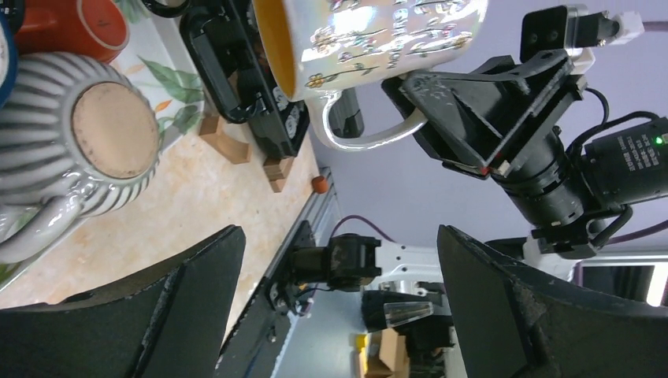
As seen in the photo, from the handle seen at [318, 104] the gripper is off to the right.
Vertical direction in the photo, the handle seen at [318, 104] to the mug seen at [342, 43]: up.
